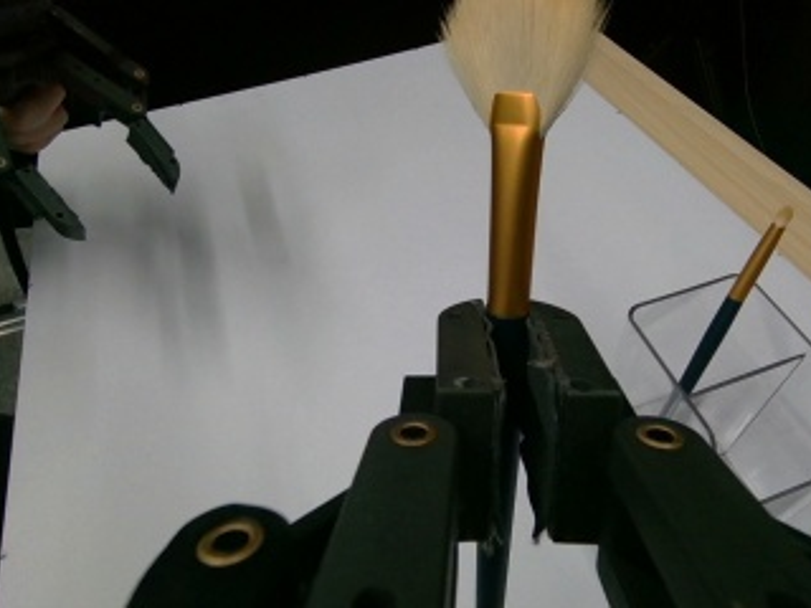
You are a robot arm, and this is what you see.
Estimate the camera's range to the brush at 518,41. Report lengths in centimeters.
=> I'd say 8.3 centimeters.
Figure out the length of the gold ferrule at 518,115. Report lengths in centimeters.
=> I'd guess 3.6 centimeters.
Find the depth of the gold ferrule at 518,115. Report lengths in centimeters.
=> Its depth is about 8.3 centimeters.
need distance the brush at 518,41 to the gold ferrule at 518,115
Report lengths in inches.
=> approx 0.4 inches
